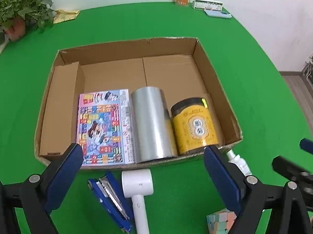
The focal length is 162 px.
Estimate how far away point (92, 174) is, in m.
0.329
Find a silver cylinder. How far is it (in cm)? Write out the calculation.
Pixel: (152, 124)
Endpoints: (133, 126), (171, 120)
Size in pixels = √((171 − 133)² + (126 − 120)²) = 38 px
Actual size ≈ 7.7 cm
Distance from the camera = focal length × actual size / size in pixels = 162 × 7.7 / 38 = 32.8 cm
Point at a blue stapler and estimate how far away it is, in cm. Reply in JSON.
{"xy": [112, 201], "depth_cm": 26.1}
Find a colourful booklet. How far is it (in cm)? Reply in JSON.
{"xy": [104, 124], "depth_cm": 35.8}
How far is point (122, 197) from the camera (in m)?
0.279
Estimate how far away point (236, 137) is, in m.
0.305
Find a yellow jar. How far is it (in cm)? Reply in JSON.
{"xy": [194, 127], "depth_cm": 29.7}
